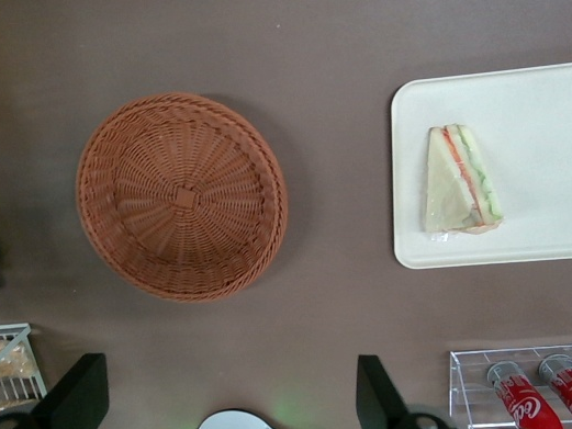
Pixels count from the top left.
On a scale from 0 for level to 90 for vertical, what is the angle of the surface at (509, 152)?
0 degrees

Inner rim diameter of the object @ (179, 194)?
274 millimetres

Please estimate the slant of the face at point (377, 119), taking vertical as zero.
90 degrees

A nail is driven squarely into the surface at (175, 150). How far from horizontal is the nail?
89 degrees

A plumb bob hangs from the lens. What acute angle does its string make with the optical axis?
17 degrees

